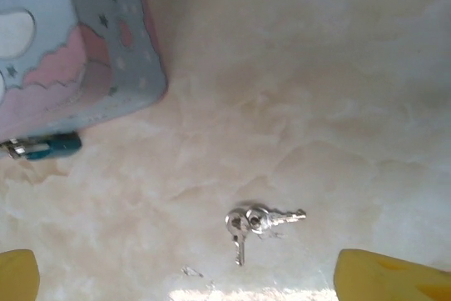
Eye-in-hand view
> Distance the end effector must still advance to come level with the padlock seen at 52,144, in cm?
11.0 centimetres
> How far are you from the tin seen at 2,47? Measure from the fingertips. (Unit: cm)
11.7 centimetres
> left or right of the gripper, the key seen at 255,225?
Right
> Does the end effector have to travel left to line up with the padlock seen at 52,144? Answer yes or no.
Yes
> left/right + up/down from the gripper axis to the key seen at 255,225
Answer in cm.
Right 3.8 centimetres, down 4.5 centimetres
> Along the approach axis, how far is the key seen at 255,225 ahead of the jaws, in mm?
71 millimetres
